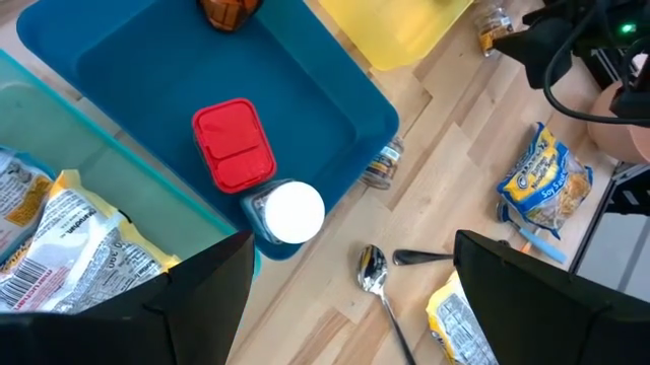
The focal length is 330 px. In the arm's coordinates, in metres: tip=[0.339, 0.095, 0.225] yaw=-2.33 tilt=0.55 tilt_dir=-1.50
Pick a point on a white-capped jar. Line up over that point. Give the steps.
White-capped jar: pixel (293, 212)
Spot straight below the gripper: (272, 220)
Offset right in the image: about 0.016 m
Offset up in the image: about 0.005 m
Image right, in the arm's axes = (cos(yaw), sin(yaw)) = (cos(-2.33), sin(-2.33)) = (-0.688, -0.725)
Image up, in the arm's axes = (-sin(yaw), cos(yaw)) = (0.725, -0.688)
Move = offset right * image right + offset up * image up = 0.016 * (-0.688, -0.725) + 0.005 * (0.725, -0.688) = (-0.007, -0.015) m
Goal = tip + move = (0.339, 0.095) + (-0.007, -0.015) = (0.332, 0.080) m
Distance to move = sqrt((-0.007)^2 + (-0.015)^2) = 0.017 m
Lined up to begin with (within 0.02 m)? 0.017 < 0.02, so yes
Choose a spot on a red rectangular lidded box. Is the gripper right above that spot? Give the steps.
Red rectangular lidded box: pixel (234, 144)
Spot straight below the gripper: (272, 220)
Offset right in the image: about -0.023 m
Offset up in the image: about 0.056 m
Image right, in the arm's axes = (cos(yaw), sin(yaw)) = (cos(-2.33), sin(-2.33)) = (-0.688, -0.725)
Image up, in the arm's axes = (-sin(yaw), cos(yaw)) = (0.725, -0.688)
Move = offset right * image right + offset up * image up = -0.023 * (-0.688, -0.725) + 0.056 * (0.725, -0.688) = (0.056, -0.022) m
Goal = tip + move = (0.339, 0.095) + (0.056, -0.022) = (0.395, 0.073) m
Distance to move = sqrt(0.056^2 + (-0.022)^2) = 0.060 m
Lined up (within 0.02 m)? 0.060 >= 0.02, so no
